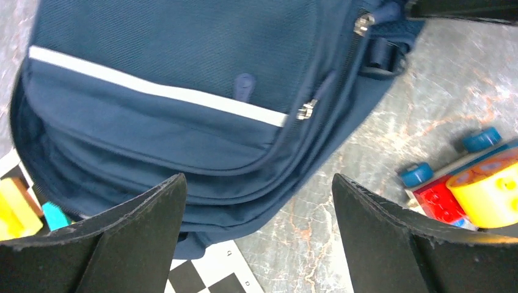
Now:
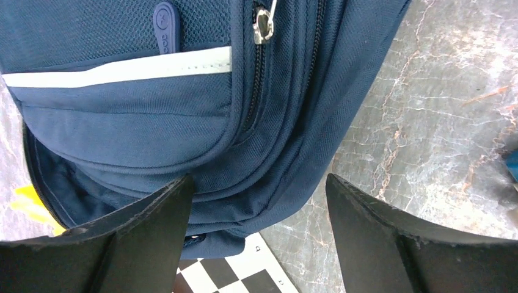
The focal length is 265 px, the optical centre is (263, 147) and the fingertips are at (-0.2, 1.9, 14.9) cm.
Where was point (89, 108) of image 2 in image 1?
[142, 109]
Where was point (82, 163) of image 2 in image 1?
[109, 148]
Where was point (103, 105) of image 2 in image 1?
[161, 112]
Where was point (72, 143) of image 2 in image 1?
[103, 129]
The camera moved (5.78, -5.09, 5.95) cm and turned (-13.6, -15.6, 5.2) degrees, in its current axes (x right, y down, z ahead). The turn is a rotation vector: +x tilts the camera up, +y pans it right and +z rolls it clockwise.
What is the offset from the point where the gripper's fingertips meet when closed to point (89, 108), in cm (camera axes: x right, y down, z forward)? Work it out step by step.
In image 1: (142, 109)
Lens distortion: small
Corrected for the turn = (142, 109) rotated by (13.6, 15.6, -5.2) degrees = (212, 55)
Parallax in x = 212 - 89 = 123 px
Pixels from centre = 212 - 263 = -51 px
Depth = (focal length · move right - pixels from centre · move ahead) / parallax = (265 · 5.78 - (-51) · 5.95) / 123 = (1531.7 - (-303.45)) / 123 = 1835.15 / 123 = 14.9 cm
Right of the camera = (x - centre x) · depth / focal length = (89 - 263) · 14.9 / 265 = -9.8 cm
Down from the camera = (y - centre y) · depth / focal length = (108 - 147) · 14.9 / 265 = -2.2 cm
From the fingertips = (right, down, depth) - fingertips = (-9.8, -2.2, 14.9) - (-0.2, 1.9, 14.9) = (-9.6, -4.1, 0.0) cm
Is that point where the fingertips would close? no
